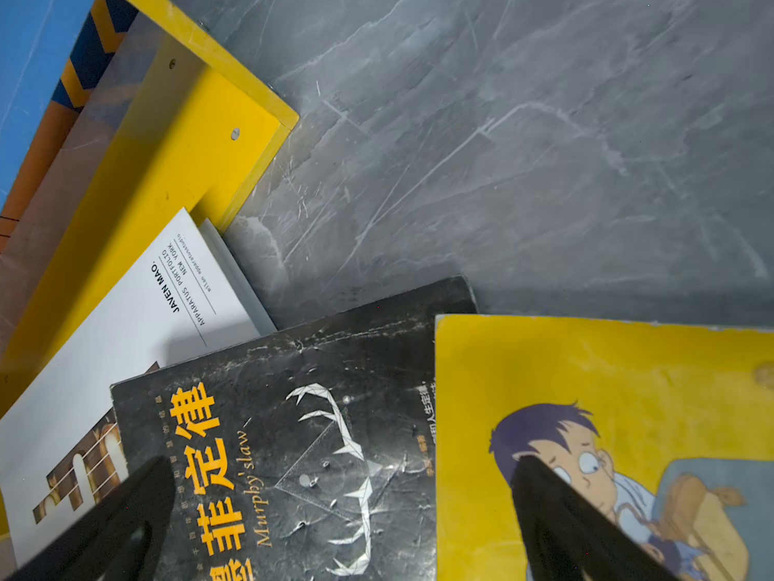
Question: Suppose a pointer is wrongly resting on the black book located at (292, 423) instead of the white book located at (172, 313). To fix it, should it slide left or right in the picture?
A) right B) left
Answer: B)

Question: If the white book located at (172, 313) were turned to face the black book located at (292, 423), would it be facing to the left or right in the photo?
A) right B) left
Answer: A)

